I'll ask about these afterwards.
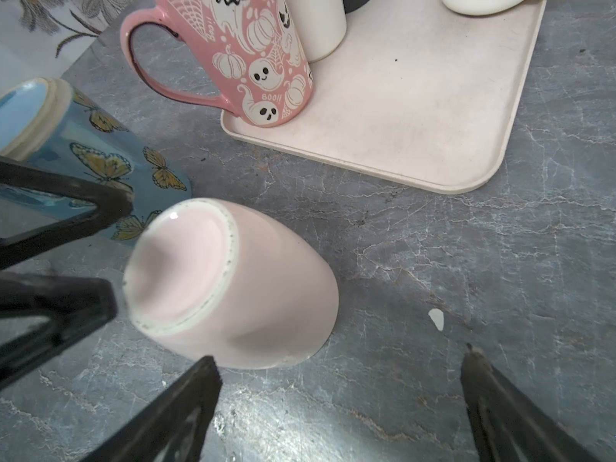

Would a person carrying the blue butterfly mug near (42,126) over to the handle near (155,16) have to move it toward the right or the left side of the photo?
right
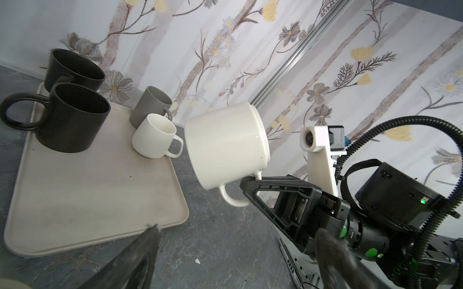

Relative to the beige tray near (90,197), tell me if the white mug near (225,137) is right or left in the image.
right
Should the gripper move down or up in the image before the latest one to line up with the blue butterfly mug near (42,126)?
up
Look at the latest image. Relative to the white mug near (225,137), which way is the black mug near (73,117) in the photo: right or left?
left
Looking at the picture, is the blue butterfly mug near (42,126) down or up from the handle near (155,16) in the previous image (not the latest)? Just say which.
down
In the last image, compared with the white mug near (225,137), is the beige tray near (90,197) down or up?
down
